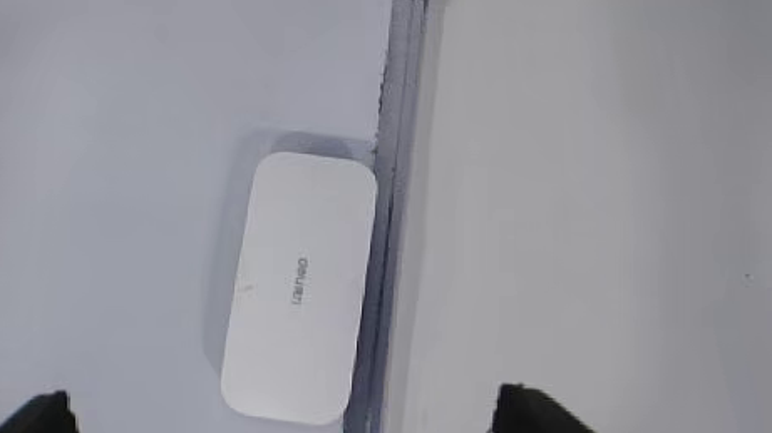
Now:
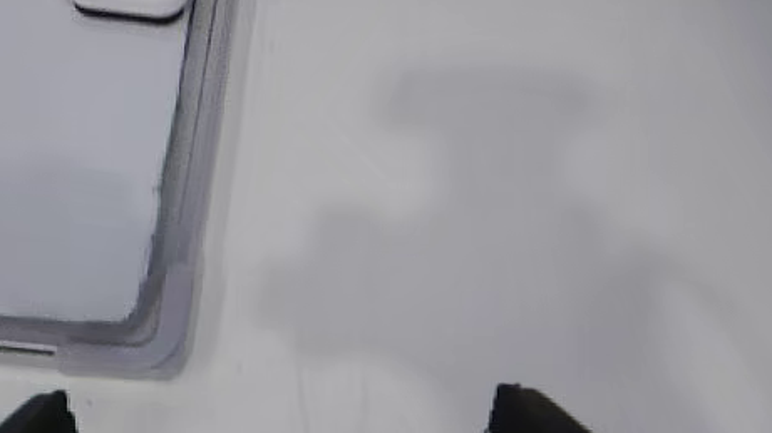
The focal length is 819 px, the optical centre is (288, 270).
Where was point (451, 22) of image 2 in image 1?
[602, 407]
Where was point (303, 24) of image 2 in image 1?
[453, 411]
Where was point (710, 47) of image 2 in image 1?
out of view
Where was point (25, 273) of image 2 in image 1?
out of view
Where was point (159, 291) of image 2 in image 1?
out of view
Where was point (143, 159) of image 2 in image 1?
out of view
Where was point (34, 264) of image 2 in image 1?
out of view
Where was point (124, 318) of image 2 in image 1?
out of view
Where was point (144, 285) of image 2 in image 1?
out of view
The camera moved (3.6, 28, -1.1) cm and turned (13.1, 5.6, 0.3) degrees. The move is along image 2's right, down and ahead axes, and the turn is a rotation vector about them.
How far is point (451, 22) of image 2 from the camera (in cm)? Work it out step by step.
Match in image 1: (602, 407)
Lens distortion: small
Without the rotation = (602, 407) rotated by (-13.1, -5.6, -0.3) degrees = (532, 601)
Parallax in y = 601 - 22 = 579 px
Pixels from centre = 601 - 270 = 331 px
Depth = (focal length * move down - pixels from centre * move ahead) / parallax = (819 * 28 - 331 * (-1.1)) / 579 = (22932 - (-364.1)) / 579 = 23296.1 / 579 = 40.2 cm
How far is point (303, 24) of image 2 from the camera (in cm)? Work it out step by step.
Match in image 1: (453, 411)
Lens distortion: small
Without the rotation = (453, 411) rotated by (-13.1, -5.6, -0.3) degrees = (380, 611)
Parallax in y = 611 - 24 = 587 px
Pixels from centre = 611 - 270 = 341 px
Depth = (focal length * move down - pixels from centre * move ahead) / parallax = (819 * 28 - 341 * (-1.1)) / 587 = (22932 - (-375.1)) / 587 = 23307.1 / 587 = 39.7 cm
